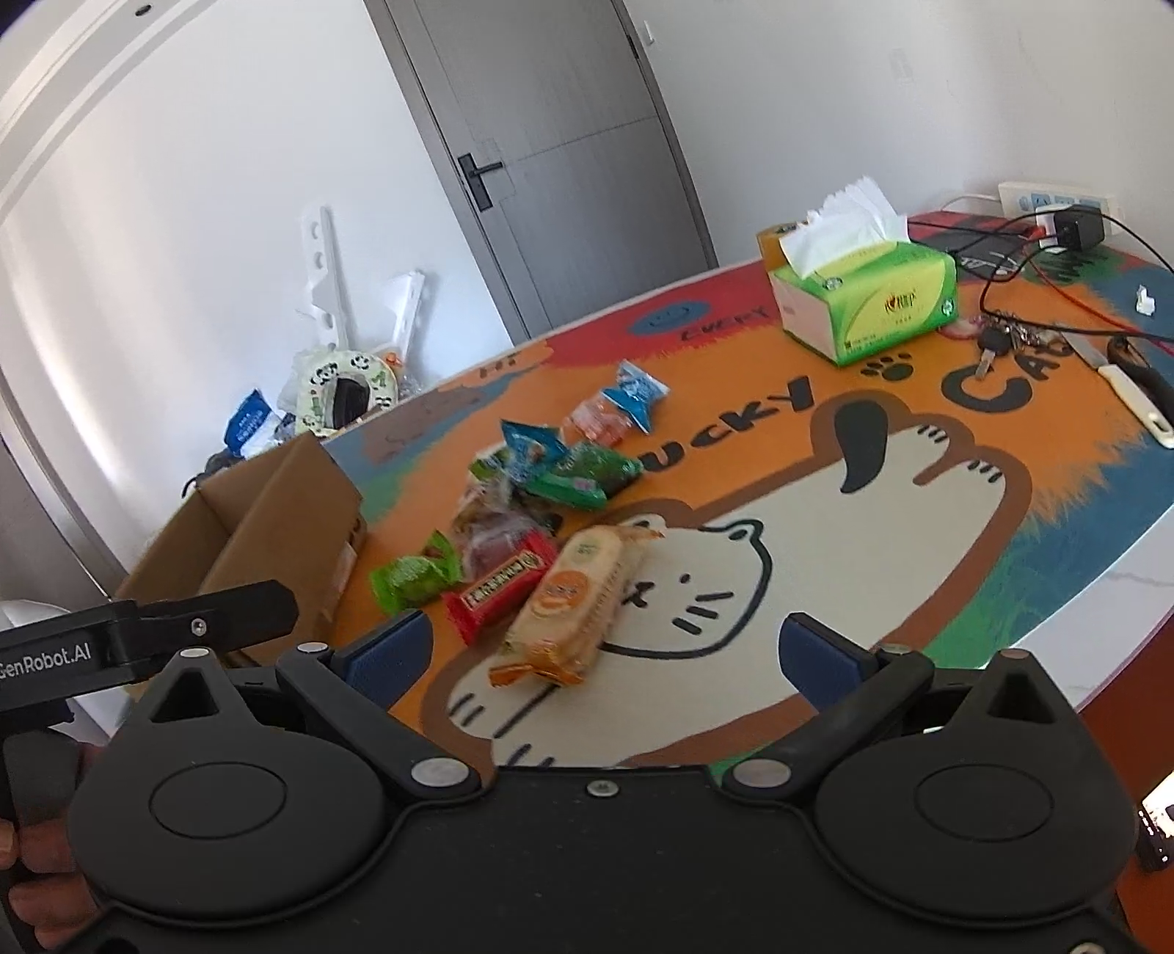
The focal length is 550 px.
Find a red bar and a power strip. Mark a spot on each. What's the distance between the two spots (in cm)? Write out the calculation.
Red bar: pixel (501, 585), depth ≈ 27.5 cm
Power strip: pixel (1019, 199), depth ≈ 45.7 cm
Difference across the image ≈ 69.4 cm
Depth difference = 45.7 - 27.5 = 18.2 cm
Distance = √(difference across the image² + depth difference²) = √(69.4² + 18.2²) = 71.7 cm
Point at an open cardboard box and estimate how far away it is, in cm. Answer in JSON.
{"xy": [257, 514], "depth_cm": 28.2}
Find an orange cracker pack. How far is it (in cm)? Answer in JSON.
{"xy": [577, 600], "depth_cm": 23.6}
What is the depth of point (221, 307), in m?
1.659
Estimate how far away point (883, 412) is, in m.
0.304
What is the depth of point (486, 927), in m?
0.035
